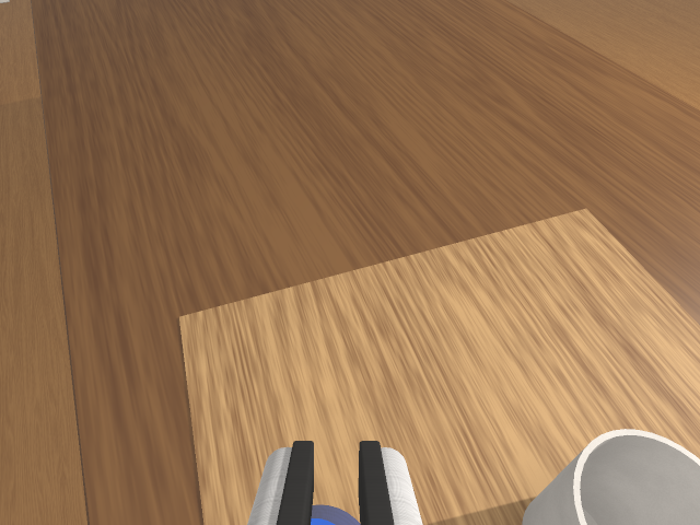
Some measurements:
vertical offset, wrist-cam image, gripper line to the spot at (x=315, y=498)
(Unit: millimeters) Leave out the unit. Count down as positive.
118

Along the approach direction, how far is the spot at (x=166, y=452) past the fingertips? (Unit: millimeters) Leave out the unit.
177

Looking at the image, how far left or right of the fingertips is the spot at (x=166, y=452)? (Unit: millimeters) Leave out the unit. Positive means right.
-124

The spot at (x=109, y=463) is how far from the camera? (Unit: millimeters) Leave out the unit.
300

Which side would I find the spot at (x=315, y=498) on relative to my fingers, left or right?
left

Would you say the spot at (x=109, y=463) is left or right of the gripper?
left

